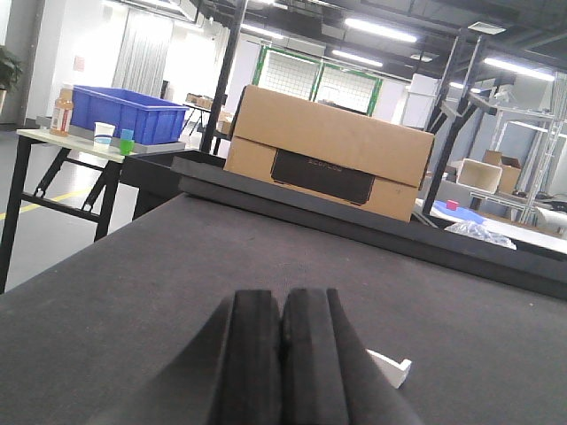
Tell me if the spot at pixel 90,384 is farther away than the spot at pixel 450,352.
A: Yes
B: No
B
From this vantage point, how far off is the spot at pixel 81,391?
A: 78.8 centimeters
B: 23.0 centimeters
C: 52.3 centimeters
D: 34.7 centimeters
D
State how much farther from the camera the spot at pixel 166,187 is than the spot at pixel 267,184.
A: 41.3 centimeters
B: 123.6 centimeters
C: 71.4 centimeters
A
